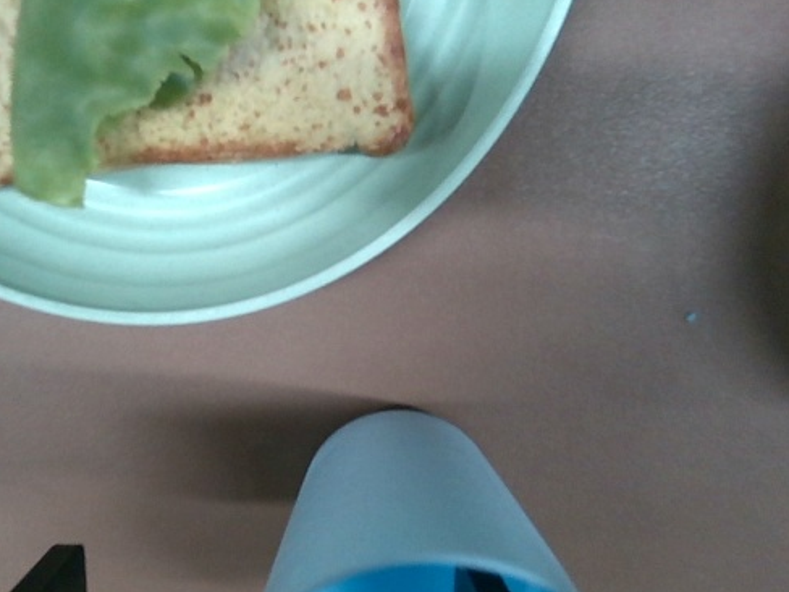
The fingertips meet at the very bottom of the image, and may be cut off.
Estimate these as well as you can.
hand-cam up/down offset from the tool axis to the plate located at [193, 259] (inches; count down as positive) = -3.3
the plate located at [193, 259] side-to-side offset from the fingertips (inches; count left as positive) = 0.8
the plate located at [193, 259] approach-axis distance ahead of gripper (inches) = 0.3
